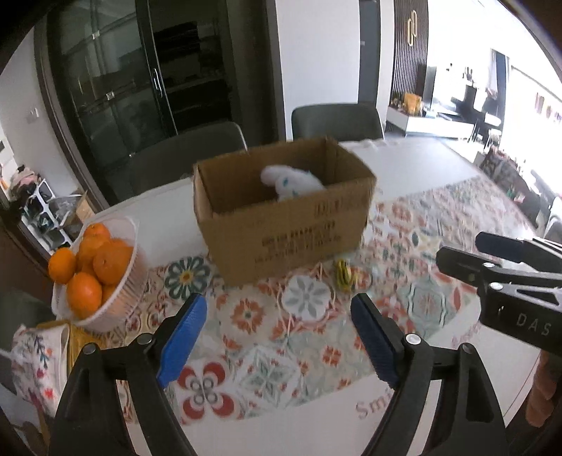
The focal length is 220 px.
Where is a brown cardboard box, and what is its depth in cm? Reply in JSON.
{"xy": [256, 236], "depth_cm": 26.2}
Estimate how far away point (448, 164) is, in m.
0.560
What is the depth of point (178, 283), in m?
0.349
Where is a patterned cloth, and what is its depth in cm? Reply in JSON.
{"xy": [278, 342], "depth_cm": 27.7}
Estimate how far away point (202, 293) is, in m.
0.335
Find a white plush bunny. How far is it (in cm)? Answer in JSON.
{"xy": [291, 182], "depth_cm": 31.9}
